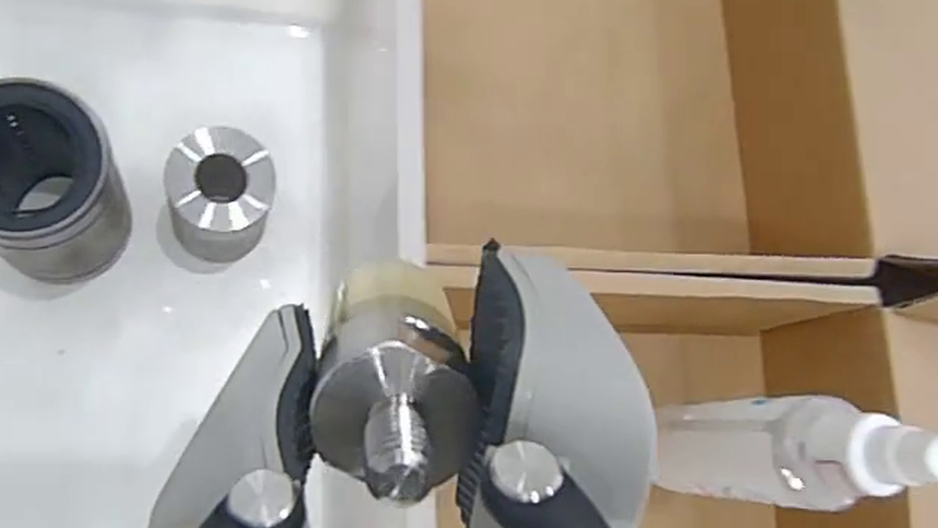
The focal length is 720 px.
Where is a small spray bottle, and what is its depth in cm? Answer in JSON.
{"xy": [806, 455], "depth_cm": 23.8}
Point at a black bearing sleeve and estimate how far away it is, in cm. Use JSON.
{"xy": [27, 176], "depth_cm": 26.7}
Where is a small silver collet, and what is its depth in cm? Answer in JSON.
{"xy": [218, 193], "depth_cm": 25.8}
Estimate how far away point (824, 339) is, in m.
0.324
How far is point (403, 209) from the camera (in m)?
0.221
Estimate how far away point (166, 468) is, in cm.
28.2
